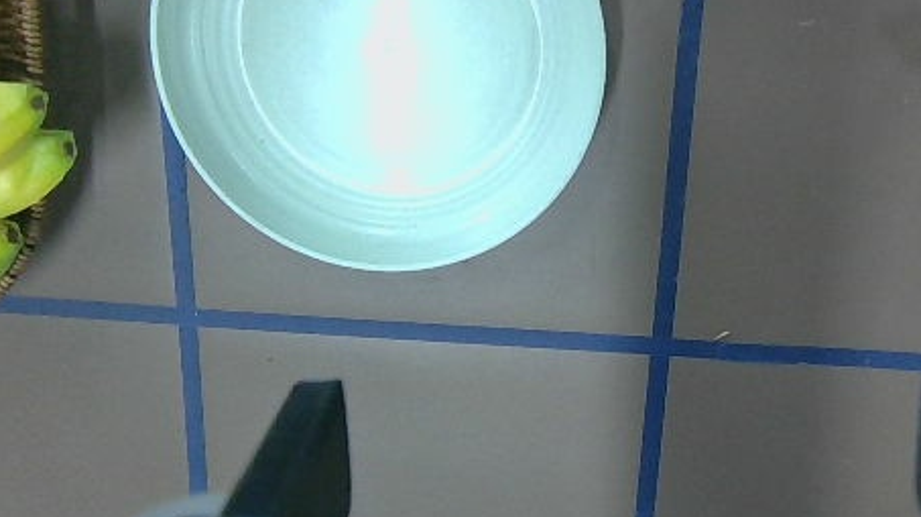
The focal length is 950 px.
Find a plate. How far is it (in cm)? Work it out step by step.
Position in the image: (377, 35)
Edge pixels: (151, 42), (604, 42)
Apparent size = 604 − 151 = 453 px
Real size ≈ 19.8 cm
Depth = focal length × real size ÷ apparent size = 950 × 19.8 ÷ 453 = 41.5 cm
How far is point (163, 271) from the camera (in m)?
0.47
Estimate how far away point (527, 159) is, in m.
0.44
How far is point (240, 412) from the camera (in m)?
0.50
